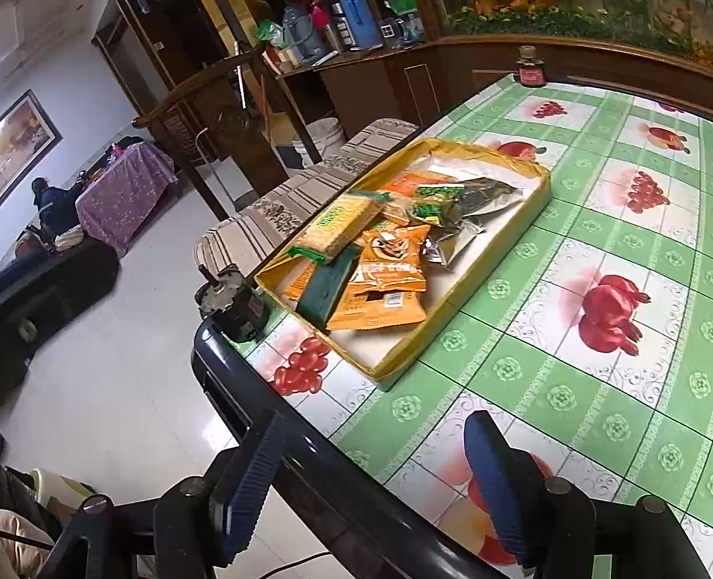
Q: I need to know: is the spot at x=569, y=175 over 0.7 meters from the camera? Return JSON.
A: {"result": false}
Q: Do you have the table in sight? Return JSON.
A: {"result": true}
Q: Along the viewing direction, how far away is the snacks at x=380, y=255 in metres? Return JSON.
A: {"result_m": 0.31}
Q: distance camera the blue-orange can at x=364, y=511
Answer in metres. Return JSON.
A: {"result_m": null}
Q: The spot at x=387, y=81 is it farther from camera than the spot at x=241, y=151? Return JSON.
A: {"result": true}
